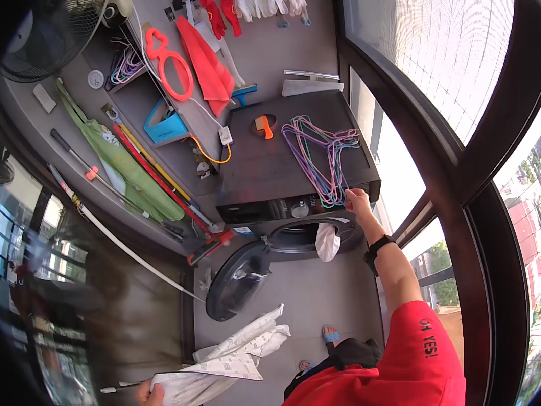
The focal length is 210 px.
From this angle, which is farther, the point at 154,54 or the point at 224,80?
the point at 224,80

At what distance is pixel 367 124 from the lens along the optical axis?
3.631 feet

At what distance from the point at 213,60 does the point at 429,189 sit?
86.4 centimetres

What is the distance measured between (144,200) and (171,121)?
0.496 m

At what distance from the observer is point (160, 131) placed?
2.222 ft

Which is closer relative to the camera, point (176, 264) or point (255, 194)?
point (255, 194)

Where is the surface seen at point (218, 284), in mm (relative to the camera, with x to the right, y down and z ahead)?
(-217, 331, 789)

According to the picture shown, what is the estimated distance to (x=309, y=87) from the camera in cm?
92.4

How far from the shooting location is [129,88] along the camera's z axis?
1.786ft

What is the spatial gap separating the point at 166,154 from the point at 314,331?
4.508 ft

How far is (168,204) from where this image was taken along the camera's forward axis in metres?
0.943

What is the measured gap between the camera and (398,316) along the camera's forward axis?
0.248 m

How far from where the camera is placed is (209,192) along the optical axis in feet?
3.889

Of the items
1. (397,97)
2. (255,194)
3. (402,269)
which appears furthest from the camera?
(255,194)

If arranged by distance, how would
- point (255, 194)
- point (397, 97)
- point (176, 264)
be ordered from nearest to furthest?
point (397, 97) → point (255, 194) → point (176, 264)

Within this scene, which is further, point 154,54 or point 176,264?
point 176,264

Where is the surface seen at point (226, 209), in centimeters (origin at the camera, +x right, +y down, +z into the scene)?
(-15.9, 2.5, 74.5)

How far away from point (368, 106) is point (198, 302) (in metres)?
1.822

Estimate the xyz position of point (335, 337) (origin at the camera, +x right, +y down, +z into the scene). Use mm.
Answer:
(395, 868, 1083)

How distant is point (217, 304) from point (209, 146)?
681 mm

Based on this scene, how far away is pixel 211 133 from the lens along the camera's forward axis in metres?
0.860

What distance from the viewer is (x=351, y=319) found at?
1242mm

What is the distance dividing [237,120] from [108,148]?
2.022 feet
